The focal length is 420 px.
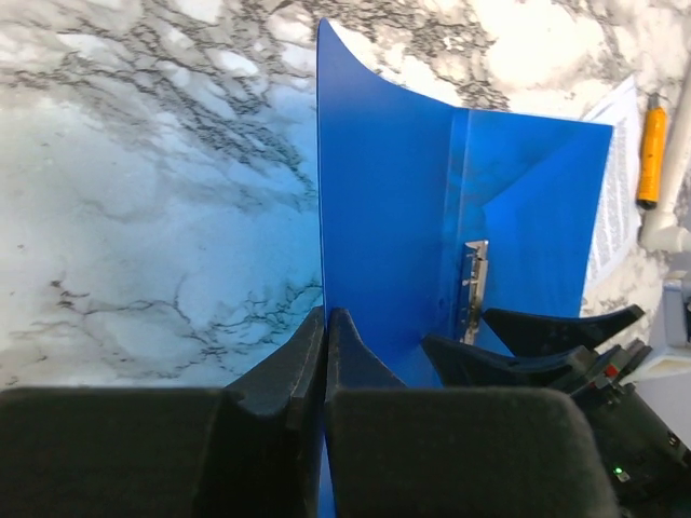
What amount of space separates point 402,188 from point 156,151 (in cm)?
14.7

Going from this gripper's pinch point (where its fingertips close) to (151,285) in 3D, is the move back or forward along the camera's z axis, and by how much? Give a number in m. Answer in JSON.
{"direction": "forward", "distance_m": 0.061}

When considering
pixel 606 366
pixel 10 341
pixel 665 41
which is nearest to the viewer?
pixel 10 341

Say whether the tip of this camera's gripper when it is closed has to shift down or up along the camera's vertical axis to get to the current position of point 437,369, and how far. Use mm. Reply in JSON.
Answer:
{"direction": "down", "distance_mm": 61}

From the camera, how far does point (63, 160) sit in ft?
0.580

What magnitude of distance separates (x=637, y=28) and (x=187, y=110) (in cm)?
49.8

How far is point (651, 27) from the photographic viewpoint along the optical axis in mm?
472

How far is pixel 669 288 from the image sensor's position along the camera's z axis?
24.8 cm

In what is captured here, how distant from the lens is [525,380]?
0.861 ft

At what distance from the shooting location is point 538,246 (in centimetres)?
39.3

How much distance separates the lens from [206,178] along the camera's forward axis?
0.215m

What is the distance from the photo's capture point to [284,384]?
8.1 cm

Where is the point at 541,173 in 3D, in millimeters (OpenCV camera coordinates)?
(171, -81, 374)

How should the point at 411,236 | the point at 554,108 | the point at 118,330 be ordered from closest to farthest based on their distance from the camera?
the point at 118,330 < the point at 411,236 < the point at 554,108

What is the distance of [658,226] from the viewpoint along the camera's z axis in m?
0.571

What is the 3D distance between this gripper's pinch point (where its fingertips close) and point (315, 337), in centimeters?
3.7

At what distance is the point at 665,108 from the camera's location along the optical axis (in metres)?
0.549

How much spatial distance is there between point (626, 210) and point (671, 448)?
14.58 inches

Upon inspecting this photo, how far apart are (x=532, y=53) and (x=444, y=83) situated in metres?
0.114

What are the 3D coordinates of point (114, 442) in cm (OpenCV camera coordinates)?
(-1.7, 1.3, 3.0)

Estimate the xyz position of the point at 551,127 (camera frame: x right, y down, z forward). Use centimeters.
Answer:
(17.4, -11.8, 36.2)

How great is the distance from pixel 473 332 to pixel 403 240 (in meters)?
0.142

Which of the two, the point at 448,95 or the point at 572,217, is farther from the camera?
the point at 572,217

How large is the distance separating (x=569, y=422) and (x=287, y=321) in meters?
0.241

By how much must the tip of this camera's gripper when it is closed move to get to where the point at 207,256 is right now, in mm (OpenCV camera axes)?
(-68, -23, 75)

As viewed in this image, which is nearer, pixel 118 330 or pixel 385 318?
pixel 118 330

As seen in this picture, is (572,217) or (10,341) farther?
(572,217)
